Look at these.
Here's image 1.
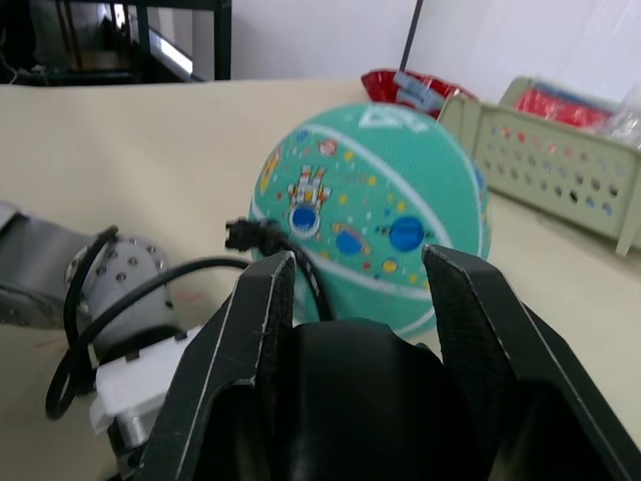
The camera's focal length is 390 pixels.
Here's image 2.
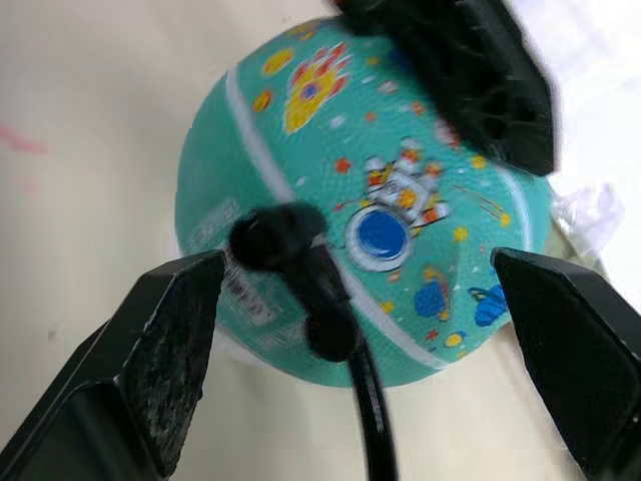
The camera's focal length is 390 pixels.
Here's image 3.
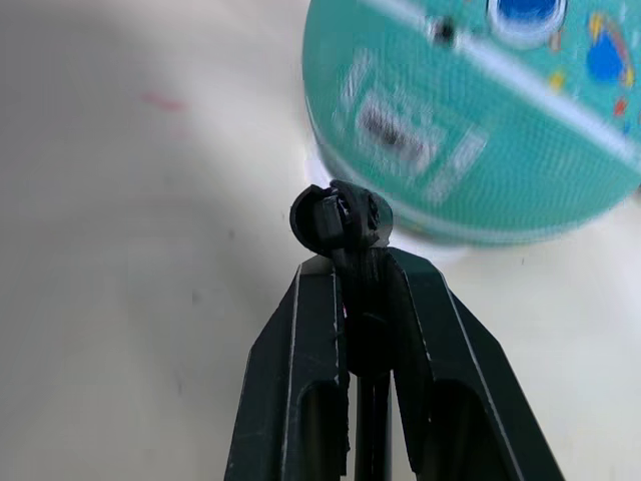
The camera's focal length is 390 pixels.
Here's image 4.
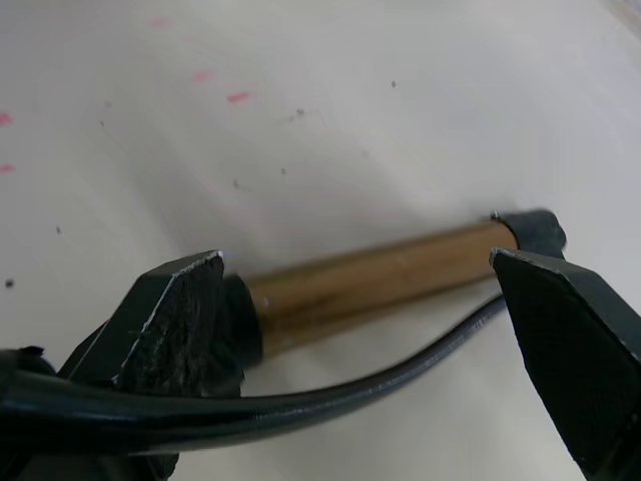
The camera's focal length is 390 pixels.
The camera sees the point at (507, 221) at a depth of 18 cm.
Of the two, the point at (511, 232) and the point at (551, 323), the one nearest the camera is the point at (551, 323).
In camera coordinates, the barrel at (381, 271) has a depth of 16 cm.
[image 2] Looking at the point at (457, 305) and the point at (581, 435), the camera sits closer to the point at (581, 435).
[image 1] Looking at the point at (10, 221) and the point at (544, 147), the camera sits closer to the point at (10, 221).
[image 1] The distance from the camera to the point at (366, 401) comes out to 7 cm.
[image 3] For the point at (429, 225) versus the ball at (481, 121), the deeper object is the point at (429, 225).
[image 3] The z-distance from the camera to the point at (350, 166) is 16 cm.
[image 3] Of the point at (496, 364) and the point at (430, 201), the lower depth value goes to the point at (496, 364).
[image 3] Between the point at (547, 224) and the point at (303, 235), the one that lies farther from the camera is the point at (547, 224).
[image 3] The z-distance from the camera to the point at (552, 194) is 14 cm.
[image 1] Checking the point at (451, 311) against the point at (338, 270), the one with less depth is the point at (451, 311).
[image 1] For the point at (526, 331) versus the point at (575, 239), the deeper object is the point at (575, 239).
